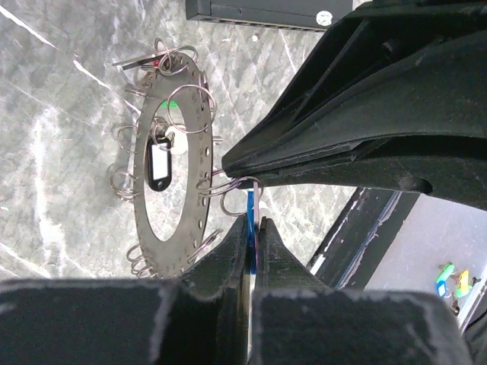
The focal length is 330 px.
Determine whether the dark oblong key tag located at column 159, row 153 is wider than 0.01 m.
Yes

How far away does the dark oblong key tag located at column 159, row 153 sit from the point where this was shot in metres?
0.269 m

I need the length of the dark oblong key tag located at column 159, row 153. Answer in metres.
0.048 m

